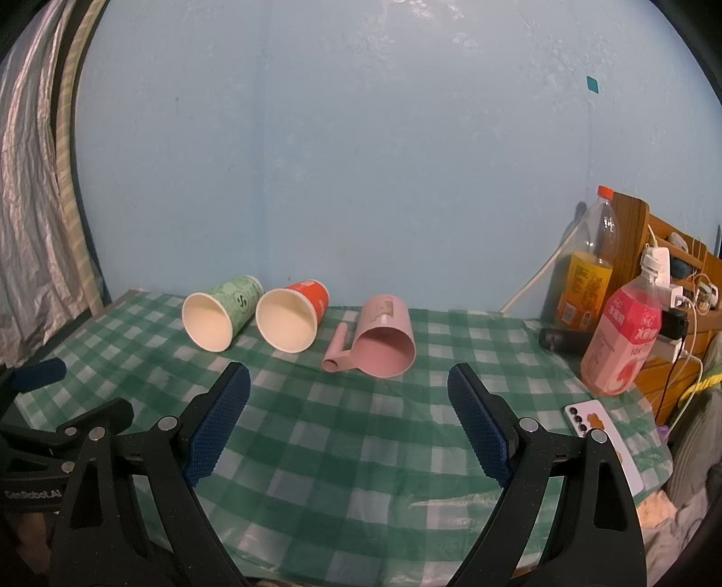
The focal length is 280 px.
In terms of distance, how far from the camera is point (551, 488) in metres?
0.16

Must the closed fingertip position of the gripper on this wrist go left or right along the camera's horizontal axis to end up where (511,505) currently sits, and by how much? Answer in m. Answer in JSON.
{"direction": "right", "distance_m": 0.035}

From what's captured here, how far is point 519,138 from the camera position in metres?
0.32

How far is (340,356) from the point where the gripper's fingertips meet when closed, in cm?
19.3

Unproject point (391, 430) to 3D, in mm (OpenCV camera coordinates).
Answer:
(41, 136, 251)

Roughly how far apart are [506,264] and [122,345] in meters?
0.64

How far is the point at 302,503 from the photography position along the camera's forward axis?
17.7 centimetres

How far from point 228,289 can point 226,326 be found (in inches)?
2.41

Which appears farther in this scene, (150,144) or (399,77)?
(150,144)

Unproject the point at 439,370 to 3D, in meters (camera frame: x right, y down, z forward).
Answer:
(0.113, 0.098, 0.334)

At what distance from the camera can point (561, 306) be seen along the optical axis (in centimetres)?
38.1

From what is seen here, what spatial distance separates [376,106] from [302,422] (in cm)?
41.1

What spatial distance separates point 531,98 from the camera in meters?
0.28

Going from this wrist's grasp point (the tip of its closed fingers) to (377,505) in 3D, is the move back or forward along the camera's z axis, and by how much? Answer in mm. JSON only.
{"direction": "forward", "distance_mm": 48}

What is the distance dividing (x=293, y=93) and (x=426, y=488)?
1.662 ft

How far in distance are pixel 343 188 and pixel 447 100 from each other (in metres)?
0.21

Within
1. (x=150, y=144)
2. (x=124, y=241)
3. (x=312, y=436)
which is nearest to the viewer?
(x=312, y=436)

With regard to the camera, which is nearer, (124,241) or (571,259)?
(571,259)

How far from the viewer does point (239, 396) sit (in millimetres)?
96

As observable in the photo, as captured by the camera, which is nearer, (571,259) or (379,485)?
(379,485)

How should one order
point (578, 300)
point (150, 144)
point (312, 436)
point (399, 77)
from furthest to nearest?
point (150, 144) > point (578, 300) > point (399, 77) > point (312, 436)

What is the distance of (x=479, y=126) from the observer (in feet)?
1.06

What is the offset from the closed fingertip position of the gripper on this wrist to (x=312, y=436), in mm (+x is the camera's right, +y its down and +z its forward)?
(-38, 101, 113)

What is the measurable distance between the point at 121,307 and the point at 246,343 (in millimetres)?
330

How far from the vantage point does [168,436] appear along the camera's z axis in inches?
2.40

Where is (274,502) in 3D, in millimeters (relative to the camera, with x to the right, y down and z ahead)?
(-62, 169, 174)

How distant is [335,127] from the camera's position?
350mm
